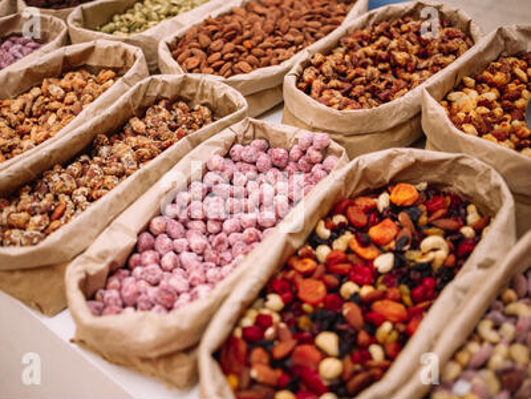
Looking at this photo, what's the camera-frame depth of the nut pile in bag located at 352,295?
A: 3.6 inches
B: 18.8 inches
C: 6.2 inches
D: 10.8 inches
B
